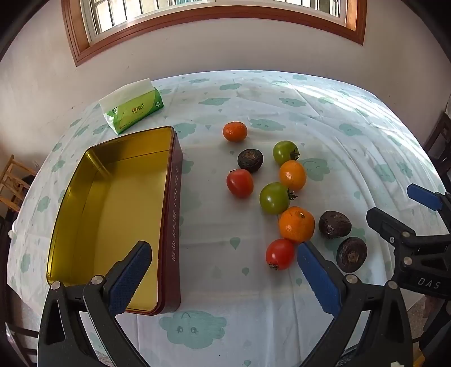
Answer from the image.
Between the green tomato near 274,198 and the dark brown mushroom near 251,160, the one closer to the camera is the green tomato.
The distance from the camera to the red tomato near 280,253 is 5.8in.
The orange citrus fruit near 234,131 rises 1.1in from the tabletop.
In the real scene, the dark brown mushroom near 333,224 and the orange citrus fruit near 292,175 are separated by 3.0in, point to point.
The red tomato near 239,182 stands 1.1in high.
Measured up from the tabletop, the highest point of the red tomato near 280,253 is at 1.0in.
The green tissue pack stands 3.1in high.
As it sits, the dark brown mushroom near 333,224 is 1.0in tall.
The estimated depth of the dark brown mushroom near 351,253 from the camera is 5.5in.
